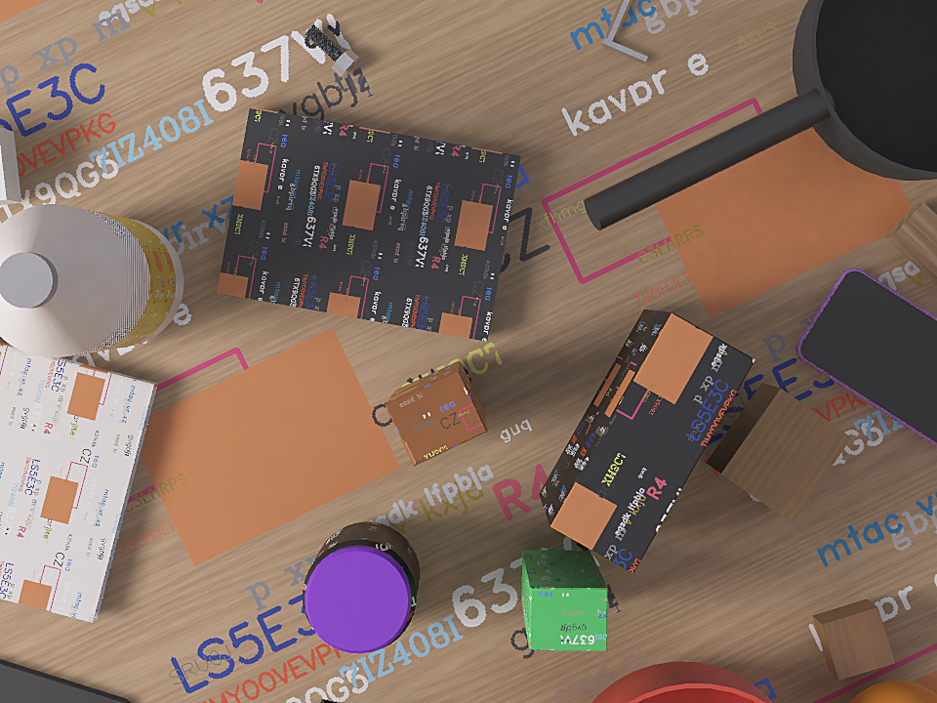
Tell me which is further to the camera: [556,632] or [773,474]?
[773,474]

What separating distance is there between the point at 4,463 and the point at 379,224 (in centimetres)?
30.0

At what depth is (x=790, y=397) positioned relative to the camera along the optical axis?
4.483 ft

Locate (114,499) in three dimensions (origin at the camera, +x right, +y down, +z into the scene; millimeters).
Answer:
(-238, 100, 1436)

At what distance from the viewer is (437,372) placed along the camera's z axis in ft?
4.630

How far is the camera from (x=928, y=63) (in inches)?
56.83

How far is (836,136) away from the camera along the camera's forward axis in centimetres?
139.0

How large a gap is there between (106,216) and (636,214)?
0.372 meters

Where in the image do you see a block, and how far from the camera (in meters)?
(778, 450), 1.368 meters

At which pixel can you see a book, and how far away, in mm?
[368, 224], 1428 mm

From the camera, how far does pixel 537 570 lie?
134.8cm

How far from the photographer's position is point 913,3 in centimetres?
144.2

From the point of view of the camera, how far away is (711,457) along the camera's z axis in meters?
1.449

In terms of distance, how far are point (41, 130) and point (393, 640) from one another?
424mm

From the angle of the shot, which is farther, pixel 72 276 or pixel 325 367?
pixel 325 367

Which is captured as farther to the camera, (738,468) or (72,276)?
(738,468)

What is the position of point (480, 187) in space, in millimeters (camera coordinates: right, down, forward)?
(8, -109, 1427)

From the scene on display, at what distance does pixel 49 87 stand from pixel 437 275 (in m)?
0.294

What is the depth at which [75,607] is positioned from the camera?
143.8cm
